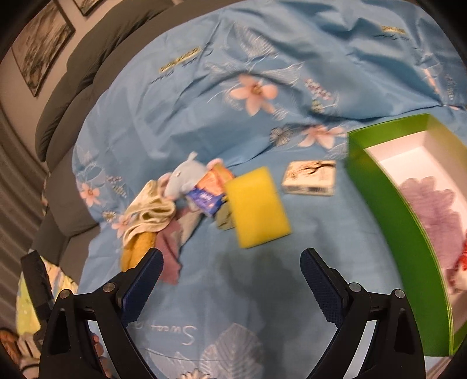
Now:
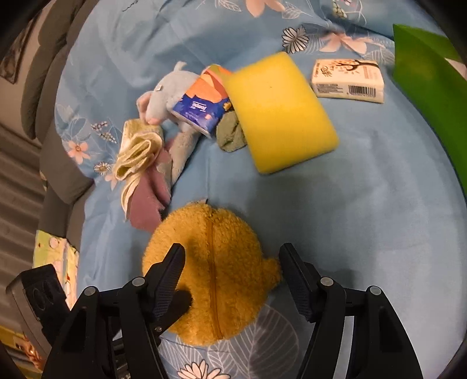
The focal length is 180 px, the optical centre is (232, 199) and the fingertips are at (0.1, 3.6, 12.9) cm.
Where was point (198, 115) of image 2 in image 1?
[205, 203]
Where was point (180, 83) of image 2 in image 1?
[193, 172]
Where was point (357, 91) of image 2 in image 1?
[314, 190]
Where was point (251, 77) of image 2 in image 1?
[242, 185]
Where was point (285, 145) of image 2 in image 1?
[257, 232]
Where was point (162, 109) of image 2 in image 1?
[177, 190]
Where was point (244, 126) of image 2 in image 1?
[234, 218]
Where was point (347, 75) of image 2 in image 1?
[307, 178]
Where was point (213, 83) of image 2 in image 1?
[216, 180]
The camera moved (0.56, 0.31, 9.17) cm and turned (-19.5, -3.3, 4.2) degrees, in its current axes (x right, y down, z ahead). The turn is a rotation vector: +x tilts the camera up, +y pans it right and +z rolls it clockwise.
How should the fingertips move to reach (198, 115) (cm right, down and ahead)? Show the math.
Same point in image 1: (205, 203)
Lens distortion: too large to triangulate
Estimated depth ≈ 16.6 cm
Right of the camera ≈ -3.4 cm
Down from the camera ≈ -8.4 cm
Offset = (right, down, depth) - fingertips = (-3.4, -8.4, 16.6) - (0.1, 3.6, 12.9) = (-3.5, -12.0, 3.7) cm
If I closed now, would that point be between the fingertips? no
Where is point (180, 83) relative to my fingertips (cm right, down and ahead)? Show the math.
Same point in image 1: (193, 172)
Lens distortion: too large to triangulate
Estimated depth ≈ 18.0 cm
Right of the camera ≈ -6.3 cm
Down from the camera ≈ -14.1 cm
Offset = (right, down, depth) - fingertips = (-6.3, -14.1, 18.0) - (0.1, 3.6, 12.9) = (-6.4, -17.7, 5.1) cm
If I closed now, would that point be between the fingertips? no
